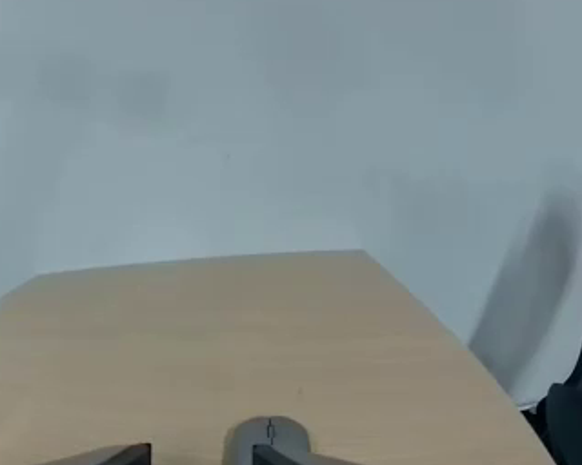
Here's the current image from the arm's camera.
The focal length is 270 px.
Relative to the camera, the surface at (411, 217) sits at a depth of 75.6 cm.
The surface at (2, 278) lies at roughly 62.7 cm from the camera.
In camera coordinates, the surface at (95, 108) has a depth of 60.0 cm.
